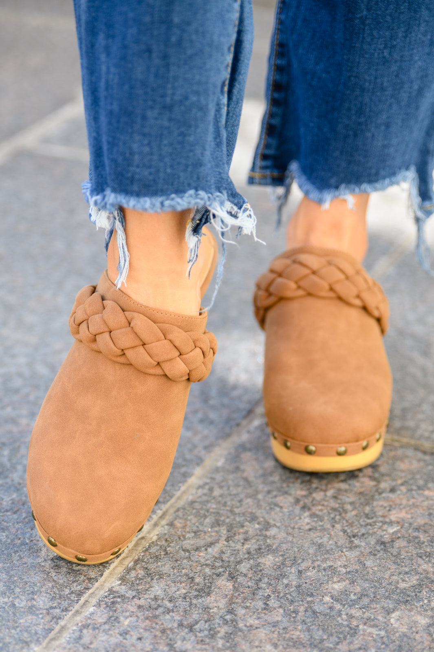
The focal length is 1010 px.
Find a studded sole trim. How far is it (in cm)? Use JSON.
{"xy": [326, 460], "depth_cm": 81.6}
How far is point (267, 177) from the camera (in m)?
0.985
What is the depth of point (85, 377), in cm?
74.8
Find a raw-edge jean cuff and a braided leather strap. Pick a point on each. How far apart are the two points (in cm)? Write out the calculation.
Raw-edge jean cuff: pixel (172, 202), depth: about 66.8 cm
Braided leather strap: pixel (141, 339), depth: about 72.9 cm
Gap across the image: about 9.5 cm
Depth gap = 72.9 - 66.8 = 6.1 cm
Straight-line distance = sqrt(gap across the image^2 + depth gap^2) = sqrt(9.5^2 + 6.1^2) = 11.3 cm
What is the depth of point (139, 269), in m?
0.732
